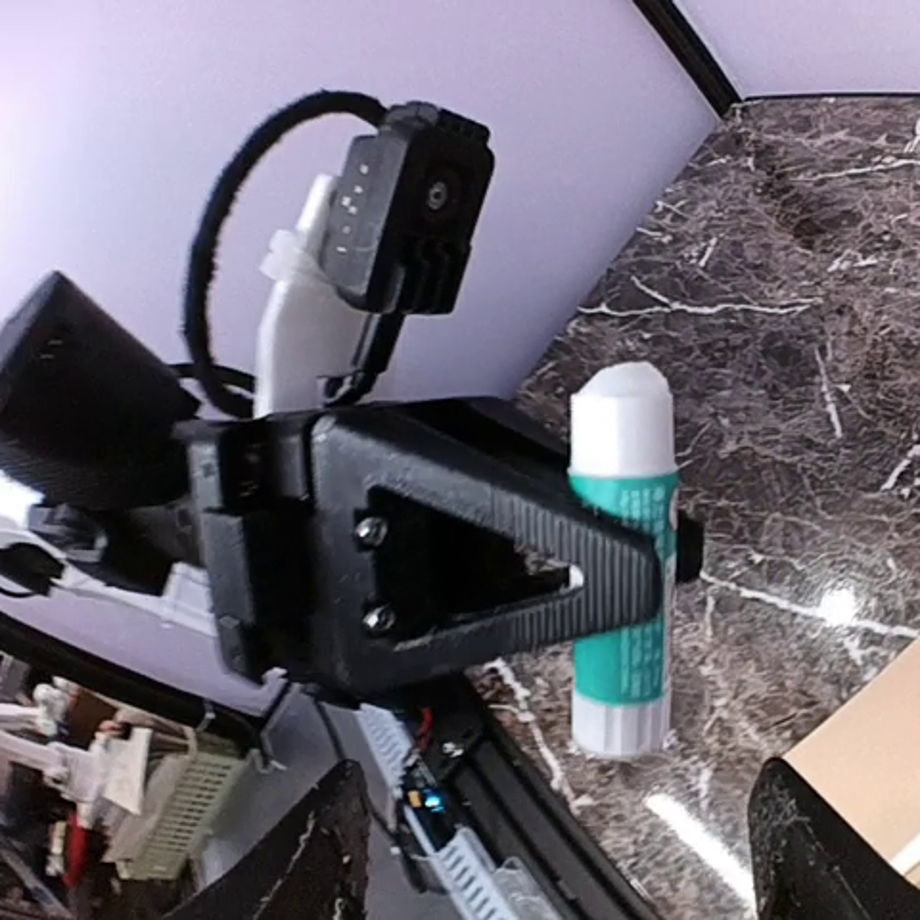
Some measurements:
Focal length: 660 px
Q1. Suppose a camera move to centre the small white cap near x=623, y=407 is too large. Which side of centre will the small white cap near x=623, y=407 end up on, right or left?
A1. left

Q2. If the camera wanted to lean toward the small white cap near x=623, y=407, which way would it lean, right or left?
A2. right

